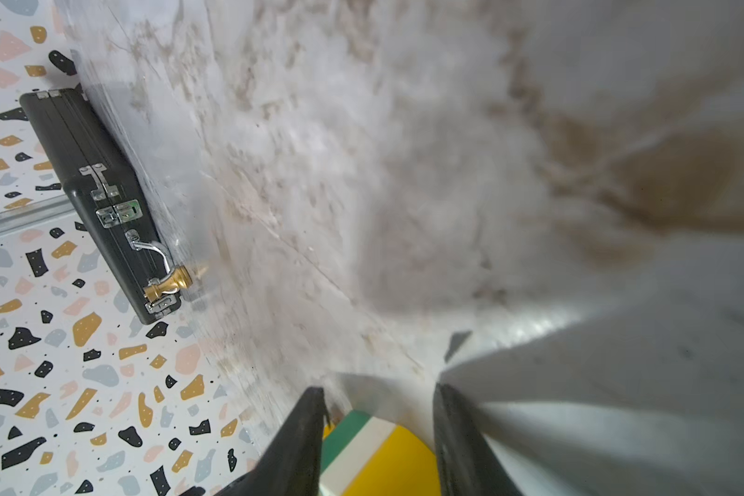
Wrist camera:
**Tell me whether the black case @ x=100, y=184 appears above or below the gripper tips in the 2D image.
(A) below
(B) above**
(B) above

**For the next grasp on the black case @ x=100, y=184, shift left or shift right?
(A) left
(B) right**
(A) left

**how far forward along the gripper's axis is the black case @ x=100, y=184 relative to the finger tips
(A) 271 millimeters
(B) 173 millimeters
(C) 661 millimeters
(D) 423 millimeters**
(A) 271 millimeters

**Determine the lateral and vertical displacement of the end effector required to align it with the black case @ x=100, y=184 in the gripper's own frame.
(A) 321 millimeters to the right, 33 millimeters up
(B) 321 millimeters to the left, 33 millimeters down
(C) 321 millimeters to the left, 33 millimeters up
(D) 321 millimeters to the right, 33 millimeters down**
(B) 321 millimeters to the left, 33 millimeters down

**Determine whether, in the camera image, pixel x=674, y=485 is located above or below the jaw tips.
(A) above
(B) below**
(B) below

